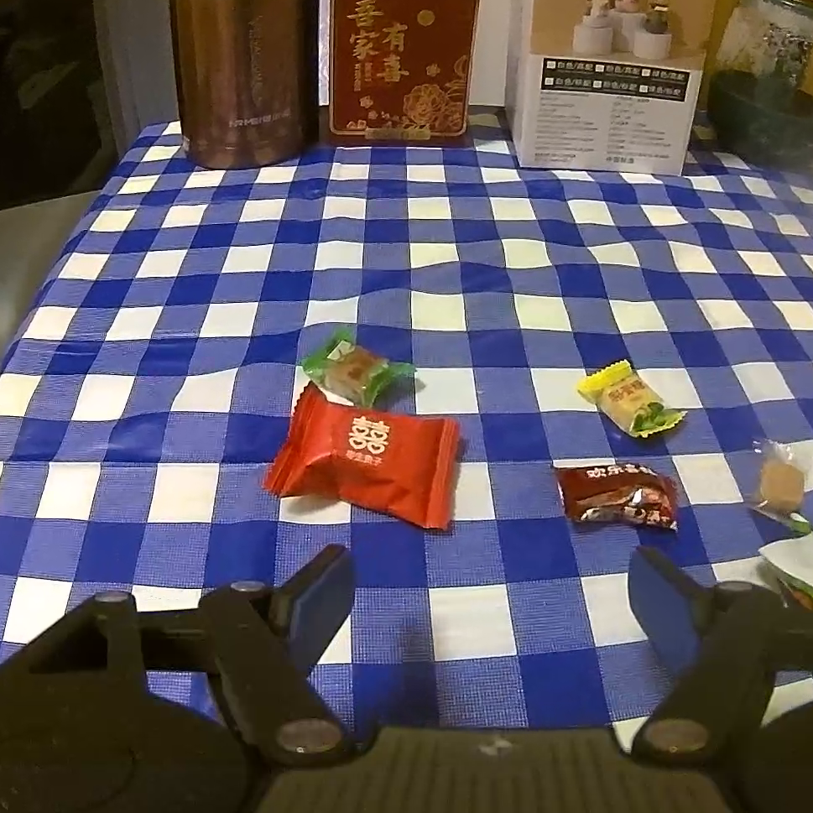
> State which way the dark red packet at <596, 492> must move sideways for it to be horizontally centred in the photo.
Left
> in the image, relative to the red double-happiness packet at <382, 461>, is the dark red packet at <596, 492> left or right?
Right
